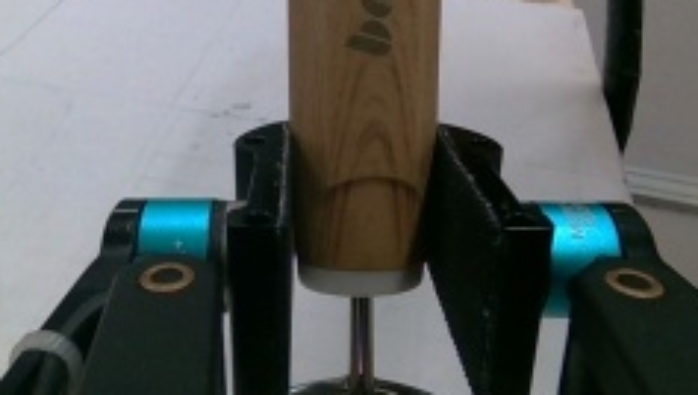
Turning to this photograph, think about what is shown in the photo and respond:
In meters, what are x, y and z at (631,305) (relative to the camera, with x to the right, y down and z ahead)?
(0.028, 0.011, 0.068)

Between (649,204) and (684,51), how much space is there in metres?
0.700

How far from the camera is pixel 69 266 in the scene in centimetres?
27.2

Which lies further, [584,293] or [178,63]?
[178,63]

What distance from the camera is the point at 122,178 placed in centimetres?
31.4

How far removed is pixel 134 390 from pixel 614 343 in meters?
0.044

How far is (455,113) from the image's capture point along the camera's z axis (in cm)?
37.9

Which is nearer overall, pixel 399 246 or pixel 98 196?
pixel 399 246

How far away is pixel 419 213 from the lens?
9.4cm

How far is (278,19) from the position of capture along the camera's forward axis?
0.445 metres

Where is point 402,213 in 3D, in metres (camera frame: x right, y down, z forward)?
(0.007, 0.002, 0.093)

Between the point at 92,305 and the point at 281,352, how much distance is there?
0.075 ft

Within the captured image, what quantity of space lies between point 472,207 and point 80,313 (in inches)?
1.88

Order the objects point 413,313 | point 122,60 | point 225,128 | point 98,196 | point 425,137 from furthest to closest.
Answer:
point 122,60 → point 225,128 → point 98,196 → point 413,313 → point 425,137

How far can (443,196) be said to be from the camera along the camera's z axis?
0.091m

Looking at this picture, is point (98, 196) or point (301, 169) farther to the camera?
point (98, 196)

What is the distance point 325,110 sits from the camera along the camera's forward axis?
8.9cm

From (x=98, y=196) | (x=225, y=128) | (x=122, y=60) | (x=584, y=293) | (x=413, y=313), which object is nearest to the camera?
(x=584, y=293)

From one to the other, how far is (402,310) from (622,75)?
0.211 metres

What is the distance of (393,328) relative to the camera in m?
0.266

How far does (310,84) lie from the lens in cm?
8.9

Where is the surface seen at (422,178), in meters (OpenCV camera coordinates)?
(0.010, -0.003, 0.093)

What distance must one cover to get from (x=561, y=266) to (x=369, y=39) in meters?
0.038
